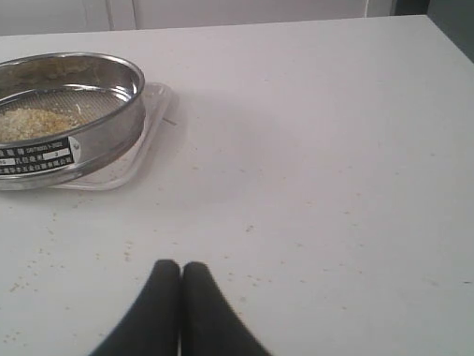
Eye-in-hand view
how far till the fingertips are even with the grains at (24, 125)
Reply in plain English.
34.3 cm along the approach axis.
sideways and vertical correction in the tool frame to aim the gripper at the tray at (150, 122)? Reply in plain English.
Shift 2.7 cm left and 4.7 cm down.
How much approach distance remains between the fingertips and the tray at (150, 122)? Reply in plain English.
36.3 cm along the approach axis.
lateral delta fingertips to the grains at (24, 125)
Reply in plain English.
Should be 14.9 cm left.
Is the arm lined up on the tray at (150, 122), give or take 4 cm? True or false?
false
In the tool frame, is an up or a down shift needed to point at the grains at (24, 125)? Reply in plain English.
Go down.
